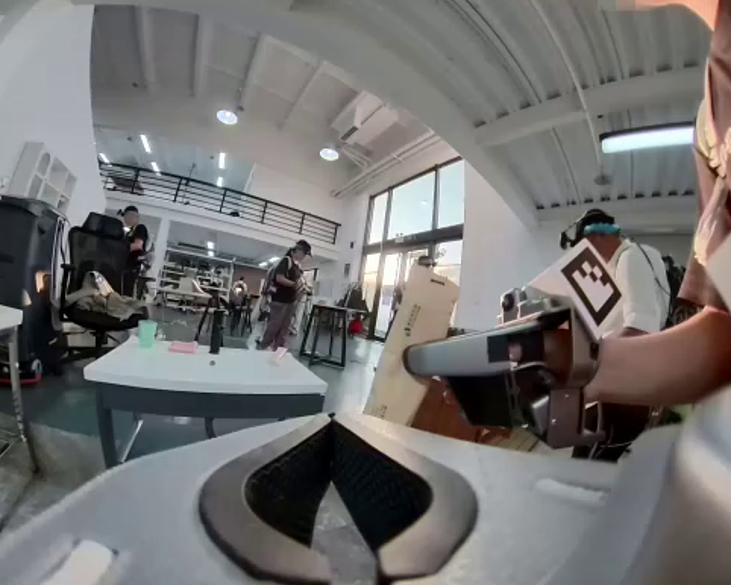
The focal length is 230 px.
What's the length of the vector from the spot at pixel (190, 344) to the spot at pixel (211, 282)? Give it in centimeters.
583.0 cm
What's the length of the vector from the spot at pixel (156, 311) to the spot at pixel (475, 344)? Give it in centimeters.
550.0 cm
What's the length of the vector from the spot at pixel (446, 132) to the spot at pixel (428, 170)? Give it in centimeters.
382.7 cm
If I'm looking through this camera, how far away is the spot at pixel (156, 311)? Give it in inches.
140.1 in
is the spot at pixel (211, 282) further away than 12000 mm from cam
No
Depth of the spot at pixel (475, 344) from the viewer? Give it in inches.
6.2 in
